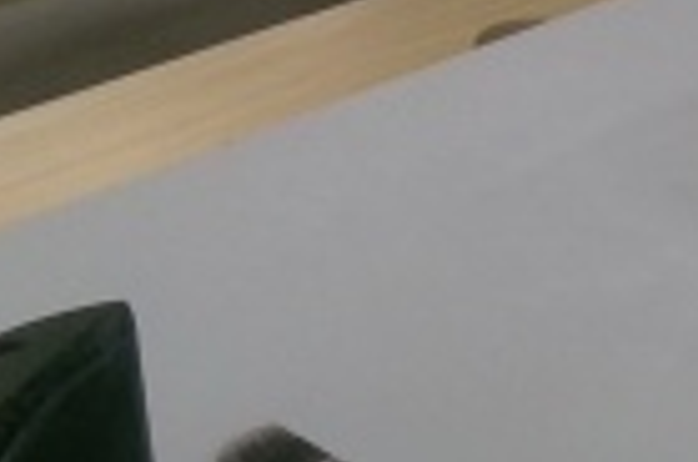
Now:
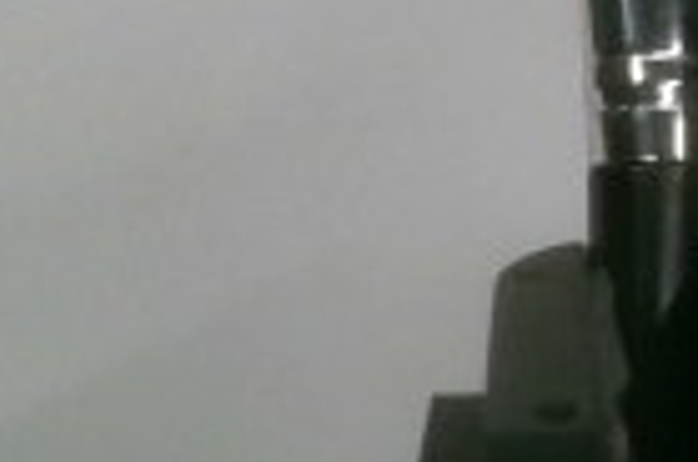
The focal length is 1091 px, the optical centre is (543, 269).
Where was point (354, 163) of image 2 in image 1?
[337, 353]
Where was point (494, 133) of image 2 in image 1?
[451, 312]
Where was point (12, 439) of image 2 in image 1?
out of view
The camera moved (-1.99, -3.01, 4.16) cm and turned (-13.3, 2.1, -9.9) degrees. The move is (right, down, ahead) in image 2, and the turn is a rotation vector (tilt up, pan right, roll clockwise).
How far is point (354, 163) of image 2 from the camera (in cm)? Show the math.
In image 1: (337, 353)
Lens distortion: small
Corrected for the turn = (337, 353) rotated by (13.3, -2.1, 9.9) degrees = (303, 58)
Shift in y = 58 - 163 = -105 px
Pixels from centre = 58 - 269 = -211 px
Depth = (focal length × move down - pixels from centre × move ahead) / shift = (1091 × (-3.01) - (-211) × 4.16) / (-105) = (-3283.91 - (-877.76)) / (-105) = -2406.15 / (-105) = 22.9 cm
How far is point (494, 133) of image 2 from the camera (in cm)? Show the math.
In image 1: (451, 312)
Lens distortion: small
Corrected for the turn = (451, 312) rotated by (13.3, -2.1, 9.9) degrees = (424, 36)
Shift in y = 36 - 133 = -97 px
Pixels from centre = 36 - 269 = -233 px
Depth = (focal length × move down - pixels from centre × move ahead) / shift = (1091 × (-3.01) - (-233) × 4.16) / (-97) = (-3283.91 - (-969.28)) / (-97) = -2314.63 / (-97) = 23.9 cm
